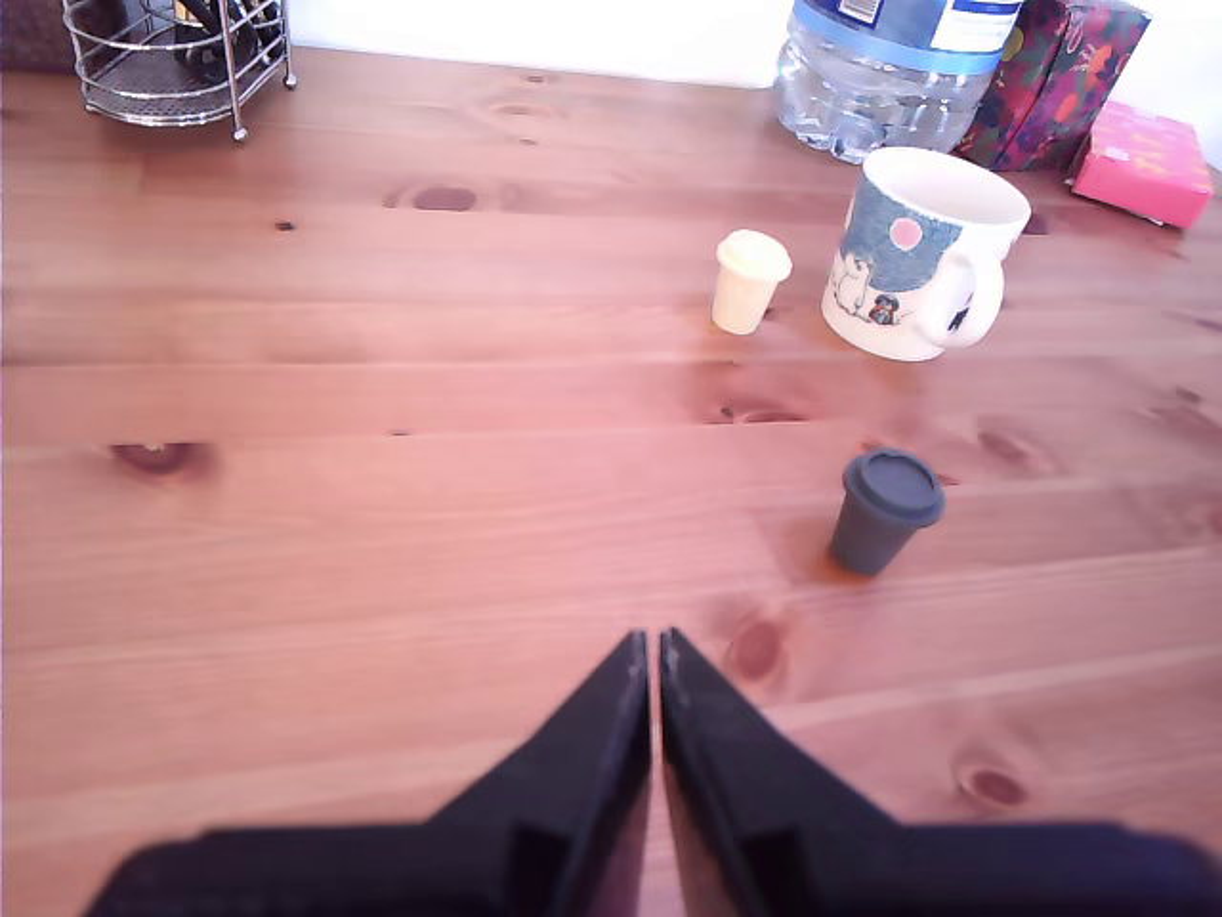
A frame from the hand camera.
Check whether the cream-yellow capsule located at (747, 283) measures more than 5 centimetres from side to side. No.
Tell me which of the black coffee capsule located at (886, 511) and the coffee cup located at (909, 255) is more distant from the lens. That's the coffee cup.
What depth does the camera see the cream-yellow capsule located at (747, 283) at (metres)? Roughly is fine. Somewhere near 0.41 metres.
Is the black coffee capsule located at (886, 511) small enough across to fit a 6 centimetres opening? Yes.
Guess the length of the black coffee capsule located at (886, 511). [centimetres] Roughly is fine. I make the black coffee capsule located at (886, 511) about 5 centimetres.
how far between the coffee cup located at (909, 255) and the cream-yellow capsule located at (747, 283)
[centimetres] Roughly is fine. roughly 8 centimetres
